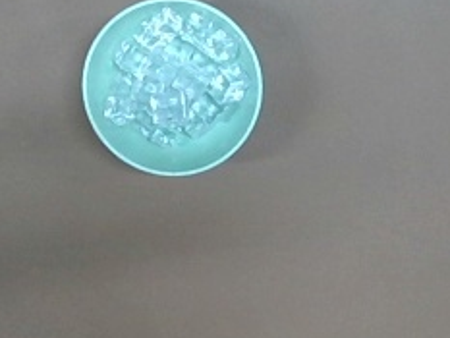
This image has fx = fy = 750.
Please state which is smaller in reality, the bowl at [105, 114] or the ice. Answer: The ice.
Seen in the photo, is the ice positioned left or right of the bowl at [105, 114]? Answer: Right.
